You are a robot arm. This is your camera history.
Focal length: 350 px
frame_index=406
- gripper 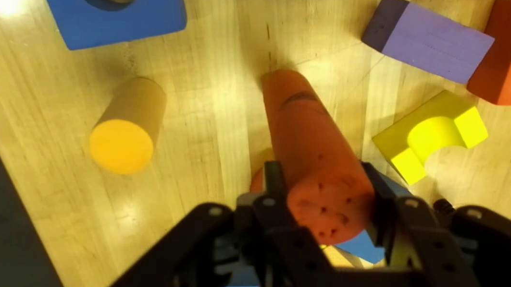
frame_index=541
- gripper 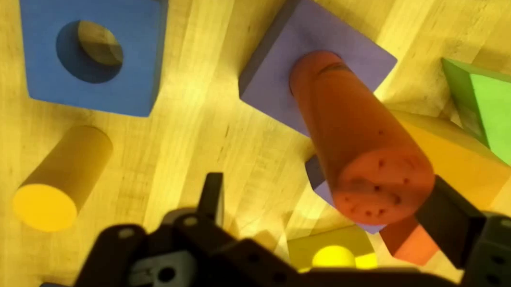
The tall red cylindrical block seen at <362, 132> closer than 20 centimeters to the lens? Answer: yes
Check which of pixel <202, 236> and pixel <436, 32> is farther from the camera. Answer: pixel <436, 32>
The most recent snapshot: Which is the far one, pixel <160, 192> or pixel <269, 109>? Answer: pixel <160, 192>
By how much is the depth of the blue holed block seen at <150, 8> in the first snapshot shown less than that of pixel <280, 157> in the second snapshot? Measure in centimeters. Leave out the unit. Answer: 8.6
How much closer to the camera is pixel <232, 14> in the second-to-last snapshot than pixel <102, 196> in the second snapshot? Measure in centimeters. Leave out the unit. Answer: 5.1
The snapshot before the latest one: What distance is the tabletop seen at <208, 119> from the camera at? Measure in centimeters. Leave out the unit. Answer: 29.2
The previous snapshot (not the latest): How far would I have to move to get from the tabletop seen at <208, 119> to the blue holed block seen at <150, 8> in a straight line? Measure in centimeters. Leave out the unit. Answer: 10.3
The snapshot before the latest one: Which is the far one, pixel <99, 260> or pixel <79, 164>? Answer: pixel <99, 260>
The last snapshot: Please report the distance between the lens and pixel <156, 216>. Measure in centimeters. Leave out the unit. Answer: 32.3
